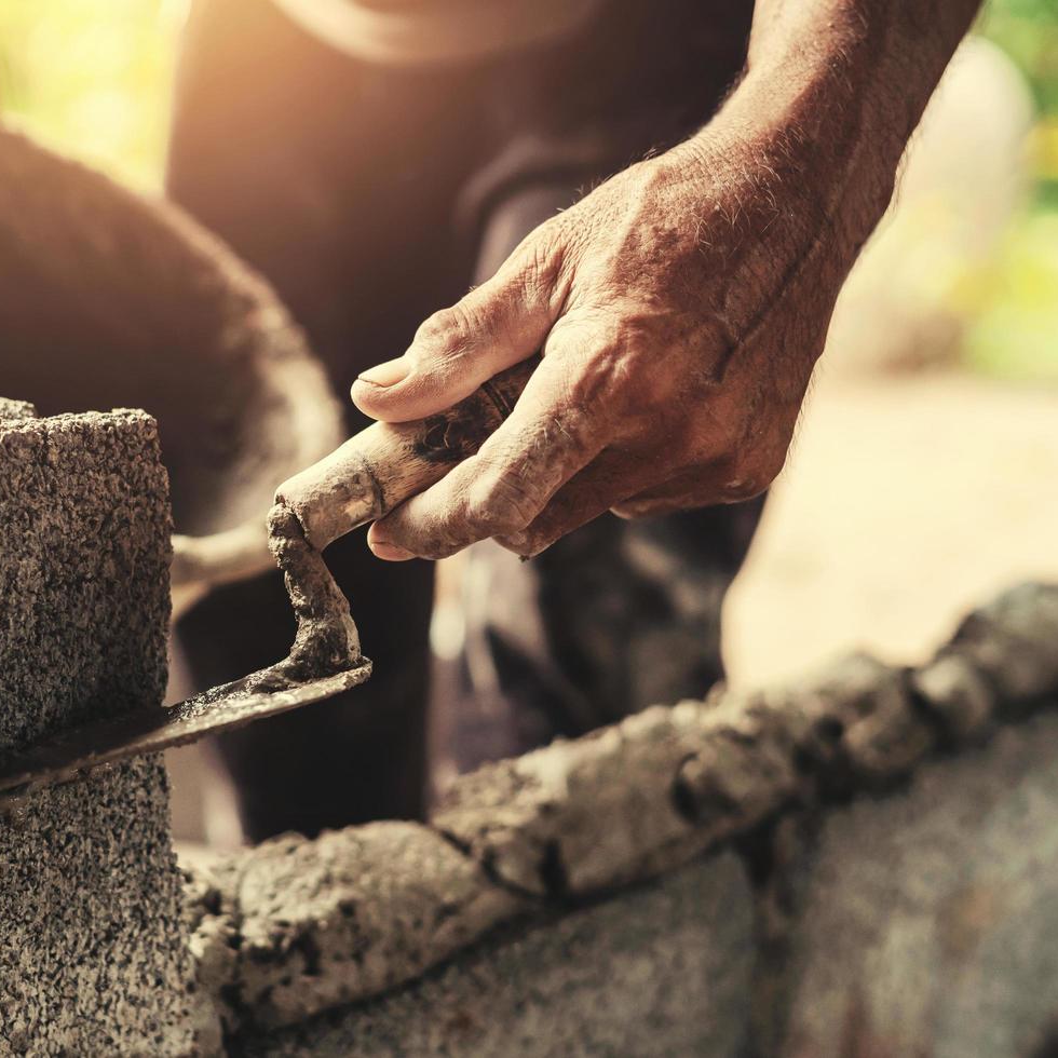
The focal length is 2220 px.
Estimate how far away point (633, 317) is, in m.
0.600
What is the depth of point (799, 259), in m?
0.651
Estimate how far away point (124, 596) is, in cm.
61.1
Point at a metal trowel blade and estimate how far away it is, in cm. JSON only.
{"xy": [112, 741], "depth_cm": 57.8}
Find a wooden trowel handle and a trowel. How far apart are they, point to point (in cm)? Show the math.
Wooden trowel handle: pixel (395, 460), depth: about 59.3 cm
Trowel: pixel (307, 585), depth: about 59.3 cm
Gap across the image: about 4.1 cm
Depth gap = 59.3 - 59.3 = 0.0 cm
Distance = sqrt(gap across the image^2 + depth gap^2) = sqrt(4.1^2 + 0.0^2) = 4.1 cm
